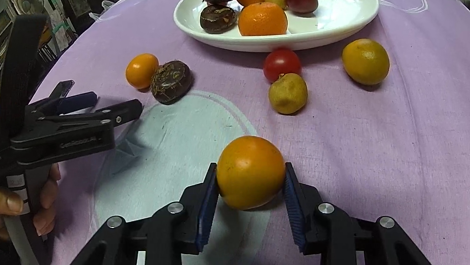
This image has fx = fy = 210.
Query: If a cloth is pulled across the picture starting from the right edge, which gets covered first: the yellow-green fruit at (x=287, y=93) or the yellow-orange fruit at (x=365, y=62)?
Result: the yellow-orange fruit
Query: Would choosing the yellow-orange fruit at (x=365, y=62) be an error if the request was for whichever of the yellow-orange fruit at (x=365, y=62) and the red tomato at (x=282, y=65) is further left in the image?
Result: yes
Query: If objects were handed over in order from the top of the image to the bottom, which of the orange fruit at (x=251, y=171) or the red tomato at (x=282, y=65) would be handed over last?
Result: the orange fruit
Query: Suppose a sound pulse were emitted from the camera. Which would it hit later, the orange fruit at (x=251, y=171) or the red tomato at (x=282, y=65)?
Result: the red tomato
